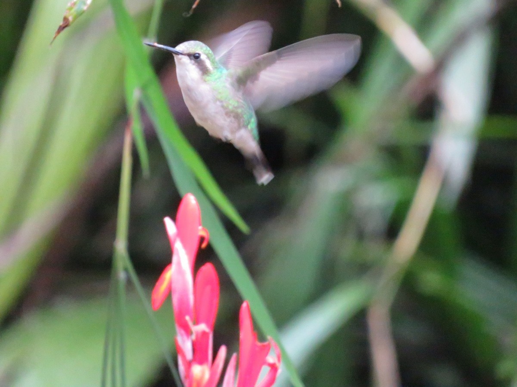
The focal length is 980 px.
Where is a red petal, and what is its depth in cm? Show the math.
Position in the image: (182, 293)
Edge pixels: (178, 240), (188, 356)
Span in the image = √((188 − 178)² + (356 − 240)²) = 116 px
True span ≈ 3.4 cm
Distance = focal length × true span ÷ span in the image = 980 × 3.4 ÷ 116 = 28.7 cm
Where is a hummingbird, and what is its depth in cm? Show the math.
Position in the image: (256, 81)
Edge pixels: (184, 99), (359, 50)
Span in the image = √((359 − 184)² + (99 − 50)²) = 182 px
True span ≈ 6.9 cm
Distance = focal length × true span ÷ span in the image = 980 × 6.9 ÷ 182 = 37.2 cm
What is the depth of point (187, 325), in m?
0.292
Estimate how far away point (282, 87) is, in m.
0.378
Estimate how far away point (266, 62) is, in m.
0.362
